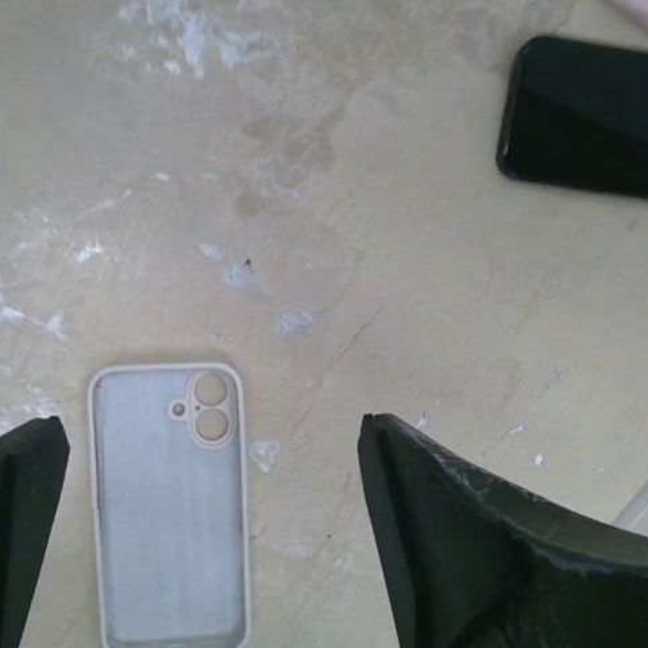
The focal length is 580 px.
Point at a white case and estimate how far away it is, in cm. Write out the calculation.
Position in the image: (170, 475)
Edges: (93, 510), (246, 504)
Span in pixels = √((246 − 93)² + (510 − 504)²) = 153 px
Physical span ≈ 7.7 cm
Depth = focal length × physical span / span in pixels = 580 × 7.7 / 153 = 29.2 cm
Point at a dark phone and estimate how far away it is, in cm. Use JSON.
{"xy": [643, 124], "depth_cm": 29.7}
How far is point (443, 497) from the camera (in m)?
0.092
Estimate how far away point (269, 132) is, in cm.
28.6
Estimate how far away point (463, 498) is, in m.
0.088
